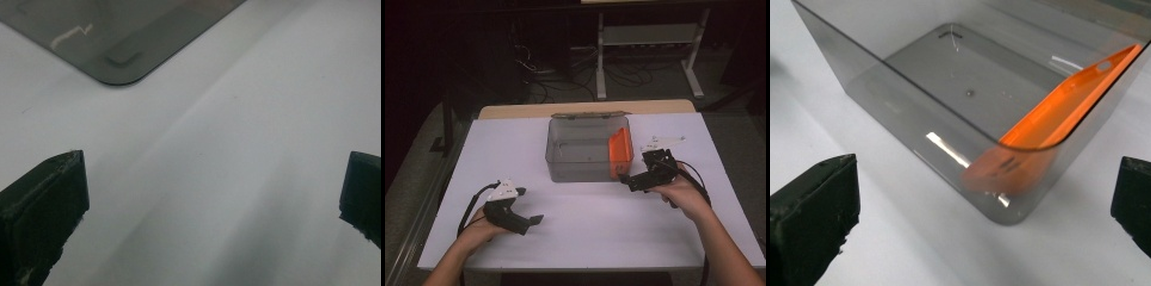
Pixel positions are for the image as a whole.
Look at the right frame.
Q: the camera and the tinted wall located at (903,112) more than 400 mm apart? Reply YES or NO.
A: NO
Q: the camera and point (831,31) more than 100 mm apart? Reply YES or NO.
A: YES
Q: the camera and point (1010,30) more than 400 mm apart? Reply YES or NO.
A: NO
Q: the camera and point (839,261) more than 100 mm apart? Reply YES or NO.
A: YES
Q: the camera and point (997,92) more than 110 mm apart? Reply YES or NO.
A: YES
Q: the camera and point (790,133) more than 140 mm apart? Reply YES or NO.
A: YES
